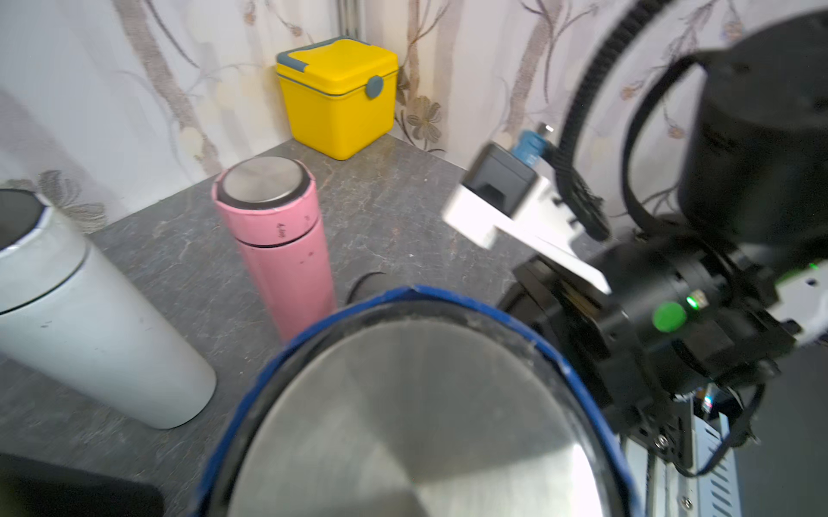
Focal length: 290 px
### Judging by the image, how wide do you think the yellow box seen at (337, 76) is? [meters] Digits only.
0.237

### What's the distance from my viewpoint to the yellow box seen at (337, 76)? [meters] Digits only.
0.510

